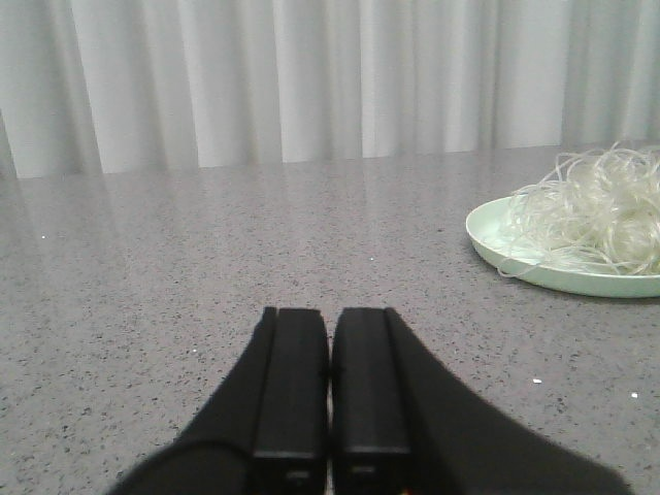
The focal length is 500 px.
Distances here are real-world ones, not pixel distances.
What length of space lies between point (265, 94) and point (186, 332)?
0.52 metres

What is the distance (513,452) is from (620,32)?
0.85 m

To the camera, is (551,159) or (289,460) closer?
(289,460)

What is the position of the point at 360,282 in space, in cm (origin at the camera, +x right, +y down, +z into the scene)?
(2.2, 4.3, 37.9)

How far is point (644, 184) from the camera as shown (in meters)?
0.36

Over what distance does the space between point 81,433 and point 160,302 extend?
133 mm

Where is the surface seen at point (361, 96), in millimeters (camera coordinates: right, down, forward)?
(46, -194, 767)

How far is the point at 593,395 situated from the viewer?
246mm

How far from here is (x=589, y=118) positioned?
794mm

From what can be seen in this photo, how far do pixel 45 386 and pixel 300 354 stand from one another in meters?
0.25

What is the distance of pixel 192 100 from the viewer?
76.4 centimetres

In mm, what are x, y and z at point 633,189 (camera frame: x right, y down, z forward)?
(214, -25, 360)

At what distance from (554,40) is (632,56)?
122 mm

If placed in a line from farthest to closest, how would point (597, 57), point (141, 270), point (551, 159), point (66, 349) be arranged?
1. point (597, 57)
2. point (551, 159)
3. point (141, 270)
4. point (66, 349)

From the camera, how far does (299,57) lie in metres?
0.74

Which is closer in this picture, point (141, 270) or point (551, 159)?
point (141, 270)

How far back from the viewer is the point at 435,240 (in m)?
0.45

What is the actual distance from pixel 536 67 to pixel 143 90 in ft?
1.93

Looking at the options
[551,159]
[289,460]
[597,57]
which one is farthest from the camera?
[597,57]

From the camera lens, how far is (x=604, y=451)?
213 millimetres

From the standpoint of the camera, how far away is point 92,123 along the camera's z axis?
78.5cm

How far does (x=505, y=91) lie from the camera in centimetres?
78.5

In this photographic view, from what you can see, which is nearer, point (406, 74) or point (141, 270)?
point (141, 270)
